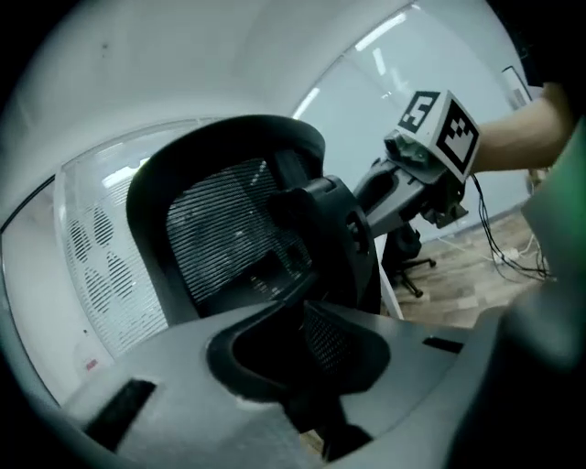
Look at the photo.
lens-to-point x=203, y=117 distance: 38 in
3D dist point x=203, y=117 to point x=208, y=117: 2 in
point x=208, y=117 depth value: 40 in
